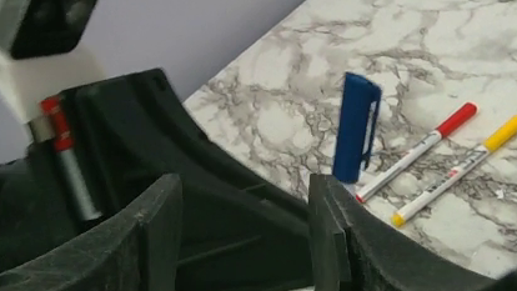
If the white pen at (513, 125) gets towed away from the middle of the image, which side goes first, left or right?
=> Right
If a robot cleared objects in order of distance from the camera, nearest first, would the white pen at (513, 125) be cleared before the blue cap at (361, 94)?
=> No
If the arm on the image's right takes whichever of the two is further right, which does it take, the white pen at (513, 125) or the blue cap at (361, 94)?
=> The white pen
